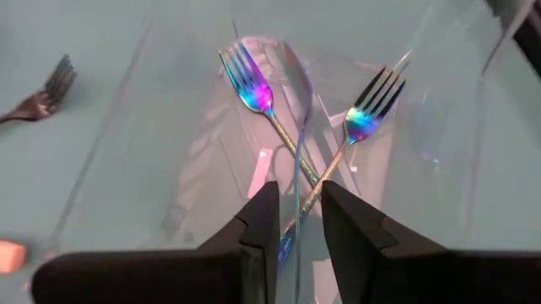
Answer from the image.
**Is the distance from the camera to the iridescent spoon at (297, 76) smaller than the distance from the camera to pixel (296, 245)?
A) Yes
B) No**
B

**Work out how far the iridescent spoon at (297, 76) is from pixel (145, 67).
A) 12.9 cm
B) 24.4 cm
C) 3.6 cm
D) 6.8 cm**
A

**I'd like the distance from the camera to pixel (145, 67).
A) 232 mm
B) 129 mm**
A

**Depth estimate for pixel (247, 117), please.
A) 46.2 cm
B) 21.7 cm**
B

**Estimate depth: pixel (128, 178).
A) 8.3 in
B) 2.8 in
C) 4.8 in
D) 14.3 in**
A

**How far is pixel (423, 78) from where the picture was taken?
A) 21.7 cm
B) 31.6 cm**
A

